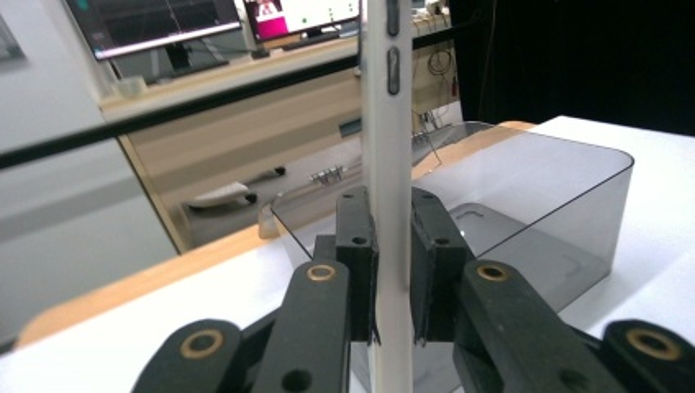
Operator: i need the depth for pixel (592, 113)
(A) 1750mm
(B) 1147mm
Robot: (B) 1147mm
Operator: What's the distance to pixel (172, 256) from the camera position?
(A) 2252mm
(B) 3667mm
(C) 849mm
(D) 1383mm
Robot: (D) 1383mm
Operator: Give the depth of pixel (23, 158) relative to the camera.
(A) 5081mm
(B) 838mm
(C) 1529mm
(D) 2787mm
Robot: (B) 838mm
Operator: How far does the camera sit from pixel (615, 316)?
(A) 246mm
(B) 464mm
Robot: (A) 246mm
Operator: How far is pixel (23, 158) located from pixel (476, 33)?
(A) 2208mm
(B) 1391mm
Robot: (B) 1391mm
